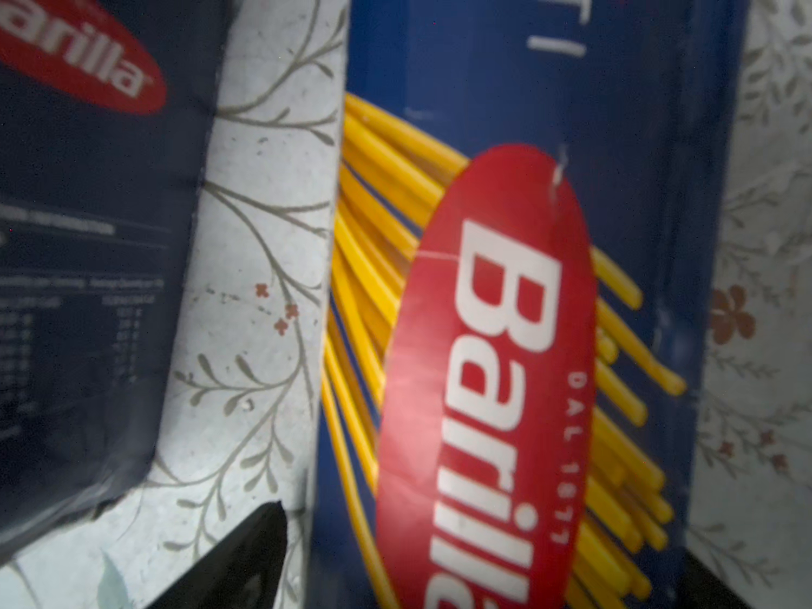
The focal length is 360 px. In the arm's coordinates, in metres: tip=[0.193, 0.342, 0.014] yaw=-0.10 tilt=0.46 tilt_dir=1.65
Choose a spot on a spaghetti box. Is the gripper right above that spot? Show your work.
Spaghetti box: at (84, 82)
Going straight down, the gripper lands at: (446, 514)
Gap right in the picture ≈ -0.062 m
Gap up in the picture ≈ 0.090 m
Picture right, in the arm's axes = (cos(yaw), sin(yaw)) = (cos(-0.10), sin(-0.10)) = (0.995, -0.100)
Picture up, in the arm's axes = (-sin(yaw), cos(yaw)) = (0.100, 0.995)
Move = gap right × picture right + gap up × picture up = -0.062 × (0.995, -0.100) + 0.090 × (0.100, 0.995) = (-0.053, 0.096) m
Target = tip + move = (0.193, 0.342) + (-0.053, 0.096) = (0.140, 0.438) m
Distance to move = √((-0.053)² + 0.096²) = 0.110 m
Lined up (within 0.02 m)? 0.110 ≥ 0.02, so no
